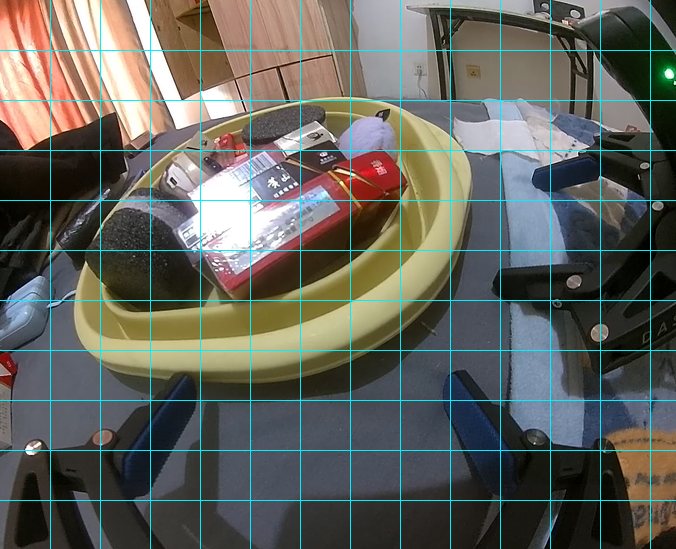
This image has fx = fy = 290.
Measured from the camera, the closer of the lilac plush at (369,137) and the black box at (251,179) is the black box.
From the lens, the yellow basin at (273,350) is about nine centimetres away.
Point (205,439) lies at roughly ten centimetres from the camera.
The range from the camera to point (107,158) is twenty-four centimetres.
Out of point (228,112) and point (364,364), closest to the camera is point (364,364).
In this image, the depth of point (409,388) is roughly ten centimetres.
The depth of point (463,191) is thirteen centimetres.
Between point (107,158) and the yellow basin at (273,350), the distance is thirty-three centimetres.
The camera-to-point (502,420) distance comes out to six centimetres.
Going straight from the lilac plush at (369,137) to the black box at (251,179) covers six centimetres.
